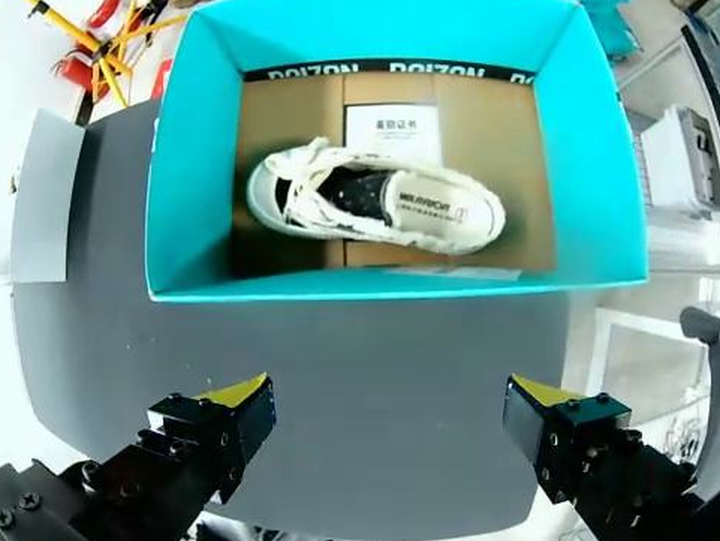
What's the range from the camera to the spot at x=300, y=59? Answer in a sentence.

The depth is 31.5 centimeters.

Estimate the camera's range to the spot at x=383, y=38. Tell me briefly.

Estimated at 28.0 centimeters.

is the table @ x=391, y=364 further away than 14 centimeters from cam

yes

